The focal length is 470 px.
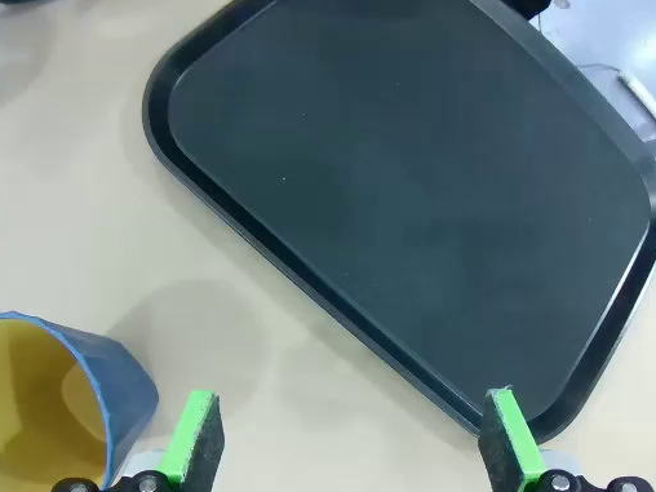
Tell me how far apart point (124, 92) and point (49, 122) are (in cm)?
5.3

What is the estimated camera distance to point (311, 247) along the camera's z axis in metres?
0.263

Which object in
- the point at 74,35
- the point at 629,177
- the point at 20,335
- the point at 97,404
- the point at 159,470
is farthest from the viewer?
the point at 629,177

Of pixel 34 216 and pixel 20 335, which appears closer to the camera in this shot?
pixel 20 335

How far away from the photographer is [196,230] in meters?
0.257

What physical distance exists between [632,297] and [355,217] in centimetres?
21.1

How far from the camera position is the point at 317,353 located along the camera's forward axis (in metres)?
0.256

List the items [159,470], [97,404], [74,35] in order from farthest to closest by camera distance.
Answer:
[74,35]
[97,404]
[159,470]

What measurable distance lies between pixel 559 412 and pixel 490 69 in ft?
0.793

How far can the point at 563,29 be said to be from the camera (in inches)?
52.61

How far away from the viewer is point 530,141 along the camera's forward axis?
0.299m

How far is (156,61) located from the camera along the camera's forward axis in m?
0.270

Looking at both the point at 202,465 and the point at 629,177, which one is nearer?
the point at 202,465

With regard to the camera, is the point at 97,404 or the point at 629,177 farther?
the point at 629,177

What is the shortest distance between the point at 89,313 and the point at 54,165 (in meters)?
0.093

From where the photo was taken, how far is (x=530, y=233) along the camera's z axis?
28.7 centimetres

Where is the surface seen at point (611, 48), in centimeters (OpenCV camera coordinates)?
(100.7, -74.2, 136.5)

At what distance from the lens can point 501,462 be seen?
0.105 meters

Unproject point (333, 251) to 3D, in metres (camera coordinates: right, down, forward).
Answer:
(0.003, 0.003, 0.264)

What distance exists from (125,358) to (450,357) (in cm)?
18.1

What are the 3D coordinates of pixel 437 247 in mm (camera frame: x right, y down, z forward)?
(65, 0, 274)

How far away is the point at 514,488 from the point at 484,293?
193mm

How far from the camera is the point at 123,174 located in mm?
255
